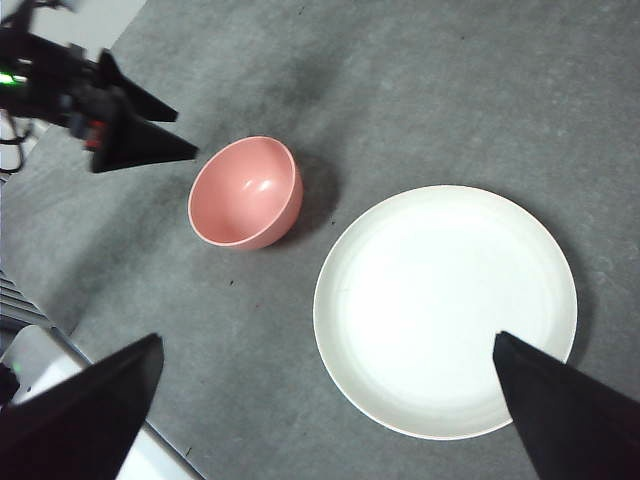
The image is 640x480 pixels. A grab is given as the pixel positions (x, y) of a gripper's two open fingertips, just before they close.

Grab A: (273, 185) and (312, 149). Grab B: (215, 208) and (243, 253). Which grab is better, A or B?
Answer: A

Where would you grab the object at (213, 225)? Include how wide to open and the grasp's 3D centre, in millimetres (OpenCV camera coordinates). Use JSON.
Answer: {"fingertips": [[267, 217], [298, 251]], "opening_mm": 55, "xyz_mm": [-43, -4, 429]}

